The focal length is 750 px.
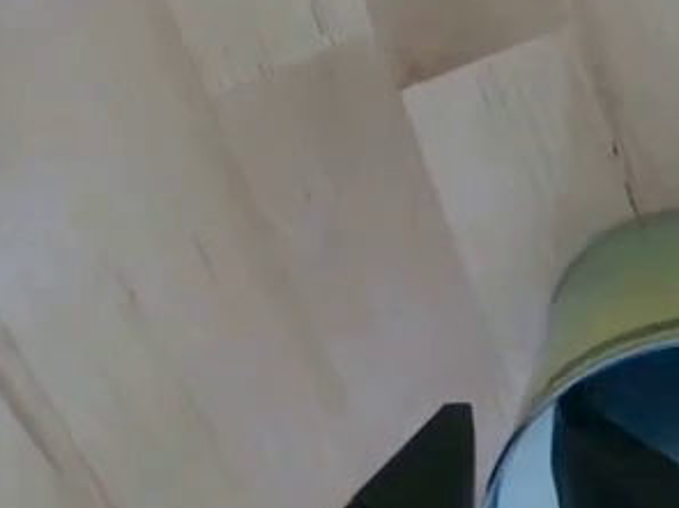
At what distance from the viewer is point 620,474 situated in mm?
75

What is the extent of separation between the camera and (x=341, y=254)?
0.660 ft

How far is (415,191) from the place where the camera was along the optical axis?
7.52 inches

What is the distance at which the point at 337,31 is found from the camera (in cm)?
18.4

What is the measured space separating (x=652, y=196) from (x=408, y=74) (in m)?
0.066

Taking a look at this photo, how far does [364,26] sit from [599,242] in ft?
0.254

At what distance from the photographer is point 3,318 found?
0.235m

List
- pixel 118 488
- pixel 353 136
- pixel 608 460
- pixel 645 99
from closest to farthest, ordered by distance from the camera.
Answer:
pixel 608 460 < pixel 645 99 < pixel 353 136 < pixel 118 488

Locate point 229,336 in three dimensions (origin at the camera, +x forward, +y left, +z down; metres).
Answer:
(0.218, 0.031, 0.024)

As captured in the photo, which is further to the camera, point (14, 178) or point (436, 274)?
point (14, 178)

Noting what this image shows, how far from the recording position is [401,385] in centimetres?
20.9

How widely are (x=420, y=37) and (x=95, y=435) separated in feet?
0.516

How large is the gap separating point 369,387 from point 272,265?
44 millimetres

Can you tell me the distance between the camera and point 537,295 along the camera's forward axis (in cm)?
19.1

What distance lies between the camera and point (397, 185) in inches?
7.54

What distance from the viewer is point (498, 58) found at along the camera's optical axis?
17.6cm

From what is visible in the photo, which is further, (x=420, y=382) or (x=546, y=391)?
(x=420, y=382)

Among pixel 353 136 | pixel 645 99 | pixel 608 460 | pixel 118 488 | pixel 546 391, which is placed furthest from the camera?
pixel 118 488

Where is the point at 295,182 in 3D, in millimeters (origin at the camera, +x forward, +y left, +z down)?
(198, 11, -18)

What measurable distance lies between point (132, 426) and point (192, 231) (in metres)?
0.069

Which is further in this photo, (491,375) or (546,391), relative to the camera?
(491,375)

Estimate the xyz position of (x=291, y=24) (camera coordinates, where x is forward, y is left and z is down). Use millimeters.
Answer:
(186, 11, -55)
